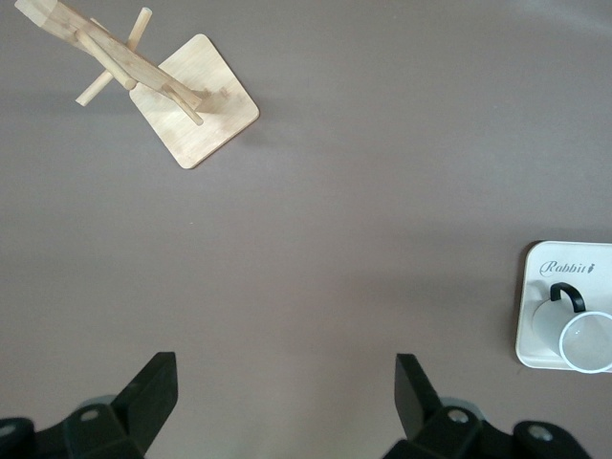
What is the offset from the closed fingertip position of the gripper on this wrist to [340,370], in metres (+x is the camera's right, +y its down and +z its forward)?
(0.067, 0.181, 0.493)

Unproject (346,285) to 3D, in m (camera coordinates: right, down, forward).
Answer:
(0.064, 0.089, 0.638)

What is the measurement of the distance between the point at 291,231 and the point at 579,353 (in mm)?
503

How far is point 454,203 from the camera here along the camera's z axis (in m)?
0.613

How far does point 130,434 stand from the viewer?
114 millimetres

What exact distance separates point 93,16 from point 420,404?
750 mm

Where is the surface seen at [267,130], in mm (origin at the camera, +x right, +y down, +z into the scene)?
(-69, -170, 614)

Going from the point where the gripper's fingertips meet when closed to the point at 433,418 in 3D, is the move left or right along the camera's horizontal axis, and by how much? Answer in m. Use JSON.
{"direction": "right", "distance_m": 0.046}

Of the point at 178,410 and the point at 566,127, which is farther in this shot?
the point at 178,410

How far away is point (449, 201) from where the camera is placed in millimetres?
613

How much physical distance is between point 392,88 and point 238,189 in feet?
0.991

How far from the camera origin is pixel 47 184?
0.643 metres

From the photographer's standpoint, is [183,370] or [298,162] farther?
[183,370]

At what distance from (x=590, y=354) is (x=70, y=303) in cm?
88.2

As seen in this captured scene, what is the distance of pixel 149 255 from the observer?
25.58 inches

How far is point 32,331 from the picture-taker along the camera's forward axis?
2.222 ft

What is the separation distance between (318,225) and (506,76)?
382mm

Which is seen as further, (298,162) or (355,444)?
(355,444)

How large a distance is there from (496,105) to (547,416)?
1.789 ft

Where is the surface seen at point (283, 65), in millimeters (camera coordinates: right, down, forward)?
(-42, -273, 600)

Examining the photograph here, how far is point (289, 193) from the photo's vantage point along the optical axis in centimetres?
62.5

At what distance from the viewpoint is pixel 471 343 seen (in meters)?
0.640

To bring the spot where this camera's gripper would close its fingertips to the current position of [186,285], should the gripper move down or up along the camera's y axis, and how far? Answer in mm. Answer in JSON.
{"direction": "down", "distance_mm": 29}

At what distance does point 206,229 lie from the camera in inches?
25.15

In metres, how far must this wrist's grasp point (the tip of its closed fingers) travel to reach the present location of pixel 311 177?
0.481
